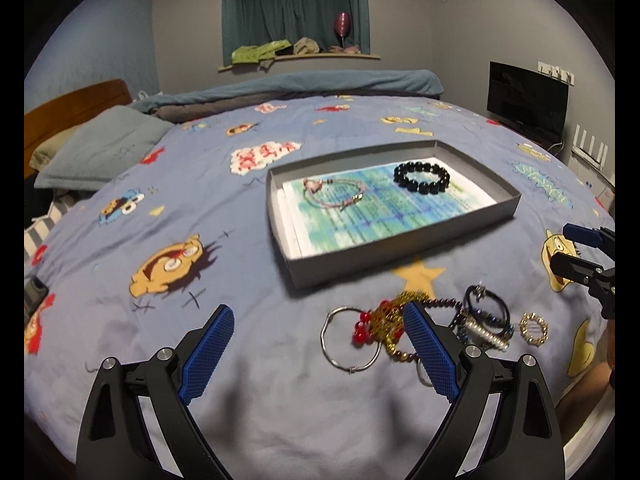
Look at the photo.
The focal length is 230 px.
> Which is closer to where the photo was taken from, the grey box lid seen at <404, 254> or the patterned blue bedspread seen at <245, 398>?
The patterned blue bedspread
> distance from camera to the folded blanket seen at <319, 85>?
0.985m
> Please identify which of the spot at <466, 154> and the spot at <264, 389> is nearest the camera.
The spot at <264, 389>
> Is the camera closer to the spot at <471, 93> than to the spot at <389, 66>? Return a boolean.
True
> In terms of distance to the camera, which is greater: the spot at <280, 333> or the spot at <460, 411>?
The spot at <280, 333>
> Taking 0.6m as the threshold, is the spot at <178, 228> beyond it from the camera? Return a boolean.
False
